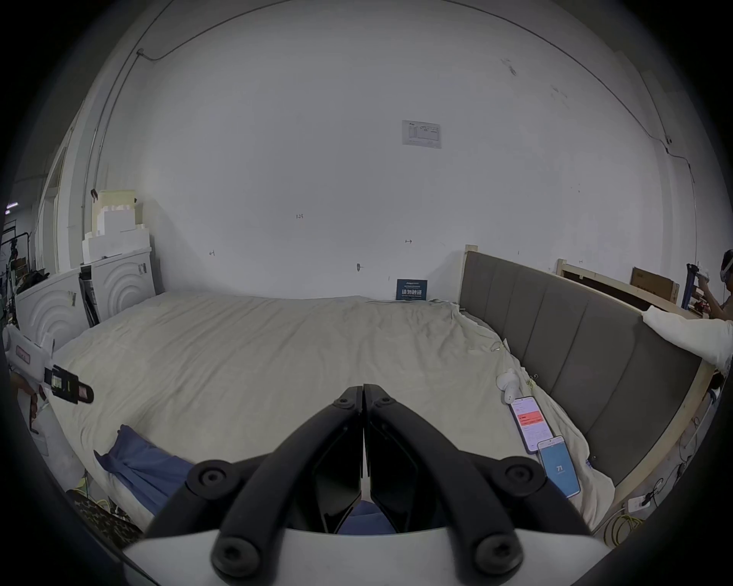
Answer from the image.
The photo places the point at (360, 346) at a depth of 70.0 cm.
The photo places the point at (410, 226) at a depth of 113.2 cm.
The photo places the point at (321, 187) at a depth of 107.5 cm.
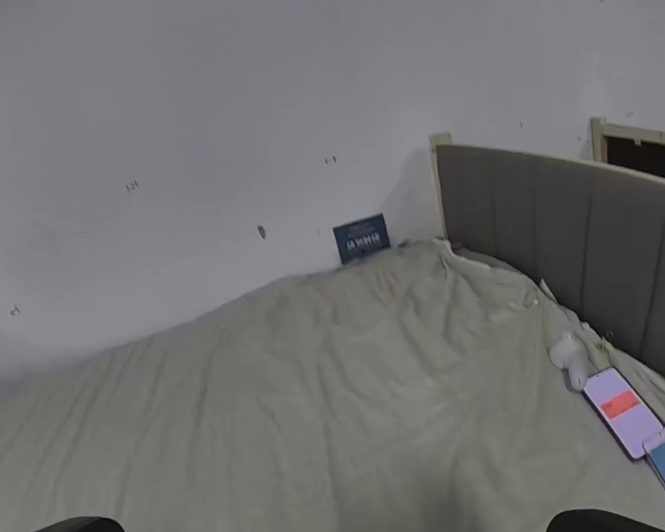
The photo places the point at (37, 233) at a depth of 99.0 cm.
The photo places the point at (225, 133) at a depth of 105.8 cm.
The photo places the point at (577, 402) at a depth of 45.5 cm.
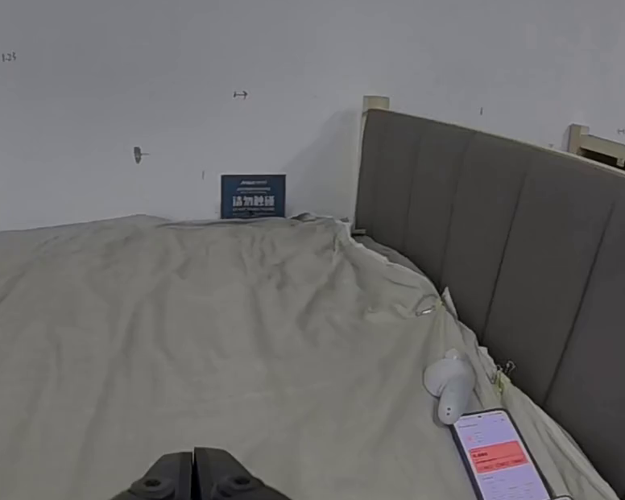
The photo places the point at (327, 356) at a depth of 61.3 cm.
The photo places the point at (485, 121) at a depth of 134.7 cm.
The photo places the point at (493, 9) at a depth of 123.0 cm.
